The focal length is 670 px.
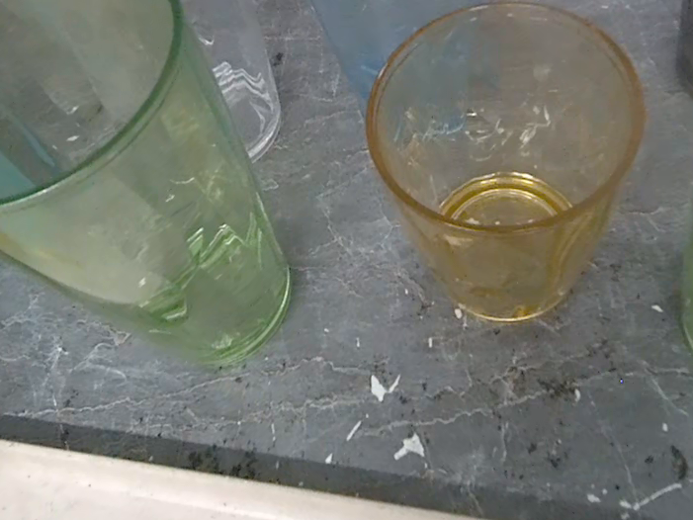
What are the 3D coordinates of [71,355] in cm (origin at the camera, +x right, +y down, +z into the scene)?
(-11.6, 3.6, 30.2)

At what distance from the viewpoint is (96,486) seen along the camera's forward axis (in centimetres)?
27.0

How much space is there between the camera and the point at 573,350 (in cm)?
25.0

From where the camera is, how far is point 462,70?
22.7 centimetres

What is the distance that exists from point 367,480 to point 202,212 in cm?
11.4

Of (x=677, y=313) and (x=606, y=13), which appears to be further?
(x=606, y=13)

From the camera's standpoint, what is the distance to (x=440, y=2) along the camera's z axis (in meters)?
0.231

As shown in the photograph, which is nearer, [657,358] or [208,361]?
[657,358]

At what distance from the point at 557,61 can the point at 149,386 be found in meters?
0.200

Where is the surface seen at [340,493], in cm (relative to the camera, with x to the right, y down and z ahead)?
(-0.1, 7.7, 24.9)

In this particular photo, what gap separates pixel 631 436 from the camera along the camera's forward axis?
233 millimetres

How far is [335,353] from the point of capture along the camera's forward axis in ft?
0.897

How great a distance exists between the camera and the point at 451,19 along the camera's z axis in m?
0.214

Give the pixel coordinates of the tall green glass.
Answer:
(80, 155)

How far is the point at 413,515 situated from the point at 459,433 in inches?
1.30

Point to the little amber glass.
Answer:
(502,155)

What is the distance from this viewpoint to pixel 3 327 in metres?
0.317

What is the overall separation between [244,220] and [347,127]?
0.116 meters
